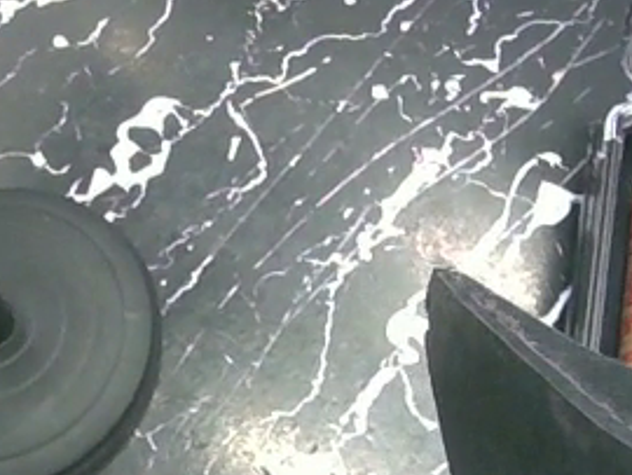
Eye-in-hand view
point (19, 10)/point (43, 394) closer to camera: point (43, 394)
lens-to-point (76, 277) distance: 12 inches
point (497, 150) camera range: 15 inches
